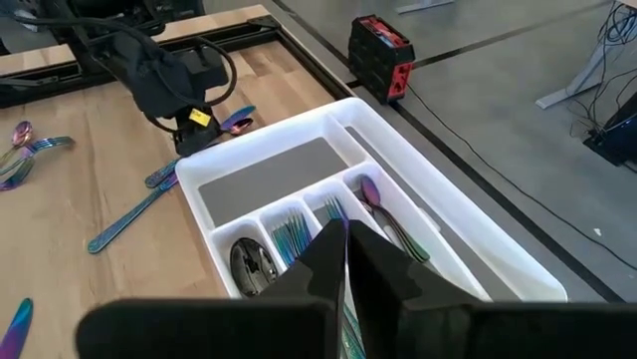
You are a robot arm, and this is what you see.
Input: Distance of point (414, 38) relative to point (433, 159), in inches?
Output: About 54.5 inches apart.
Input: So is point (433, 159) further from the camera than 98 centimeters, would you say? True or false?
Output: True.
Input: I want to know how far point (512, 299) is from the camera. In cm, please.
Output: Approximately 36.9 centimeters.
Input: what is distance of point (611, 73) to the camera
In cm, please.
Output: Roughly 223.3 centimeters from the viewpoint.
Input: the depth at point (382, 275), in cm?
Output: 6.8 centimeters or so.
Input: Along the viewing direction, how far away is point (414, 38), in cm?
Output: It's about 272.6 centimeters away.
